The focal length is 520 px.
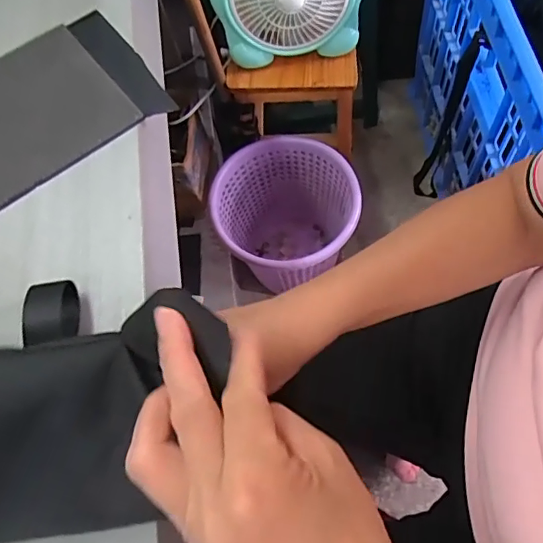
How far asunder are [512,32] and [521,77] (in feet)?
0.204

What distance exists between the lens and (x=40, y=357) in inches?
11.04

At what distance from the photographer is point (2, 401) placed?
27.3 centimetres

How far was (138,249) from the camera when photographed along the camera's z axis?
1.382 ft

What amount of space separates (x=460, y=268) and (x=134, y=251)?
0.252 meters

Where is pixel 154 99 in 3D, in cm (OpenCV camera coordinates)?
(-10.6, -15.8, 47.8)

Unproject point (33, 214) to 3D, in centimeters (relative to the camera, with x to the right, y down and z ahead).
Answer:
(-19.5, -4.8, 44.3)

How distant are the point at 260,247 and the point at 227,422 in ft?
3.234

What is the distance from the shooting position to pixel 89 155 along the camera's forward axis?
1.490 feet

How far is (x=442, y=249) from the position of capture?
35.3 cm

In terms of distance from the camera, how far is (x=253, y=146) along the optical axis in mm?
986

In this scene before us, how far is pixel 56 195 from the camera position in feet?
1.466

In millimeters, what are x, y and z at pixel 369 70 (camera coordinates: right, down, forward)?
(256, -525, 1305)

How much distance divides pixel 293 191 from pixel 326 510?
3.159 ft

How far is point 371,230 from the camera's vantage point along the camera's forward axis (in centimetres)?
130.4

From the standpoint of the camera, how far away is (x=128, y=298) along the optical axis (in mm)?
404

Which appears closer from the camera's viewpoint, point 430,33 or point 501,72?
point 501,72

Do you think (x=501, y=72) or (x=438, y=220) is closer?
(x=438, y=220)

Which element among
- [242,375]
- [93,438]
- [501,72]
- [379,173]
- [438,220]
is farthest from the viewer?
[379,173]

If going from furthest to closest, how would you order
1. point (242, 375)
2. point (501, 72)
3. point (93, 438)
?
point (501, 72) → point (93, 438) → point (242, 375)

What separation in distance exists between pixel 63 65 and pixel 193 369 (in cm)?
38.8

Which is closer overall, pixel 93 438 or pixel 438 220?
pixel 93 438

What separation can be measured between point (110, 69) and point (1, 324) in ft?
0.826
